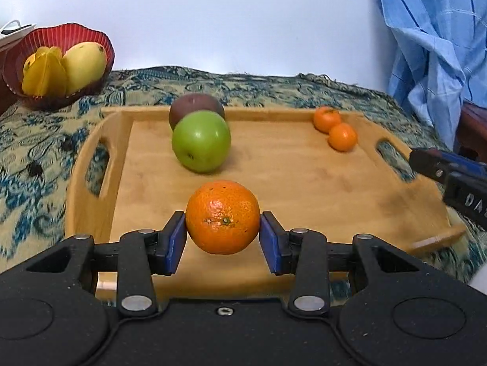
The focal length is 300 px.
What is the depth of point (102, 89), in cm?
47.3
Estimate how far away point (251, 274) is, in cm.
18.1
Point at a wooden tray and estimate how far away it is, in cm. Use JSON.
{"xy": [341, 196], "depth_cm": 28.1}
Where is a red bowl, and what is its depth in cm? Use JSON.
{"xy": [67, 35], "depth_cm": 51.8}
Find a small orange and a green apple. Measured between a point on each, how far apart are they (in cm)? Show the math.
Small orange: pixel (222, 215), depth ≈ 13.6 cm
Green apple: pixel (201, 138), depth ≈ 26.6 cm
Offset in the image plane ≈ 4.4 cm
Depth offset = 26.6 - 13.6 = 13.0 cm
Total distance = sqrt(offset in the image plane^2 + depth offset^2) = sqrt(4.4^2 + 13.0^2) = 13.7 cm
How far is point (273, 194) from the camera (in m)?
0.277
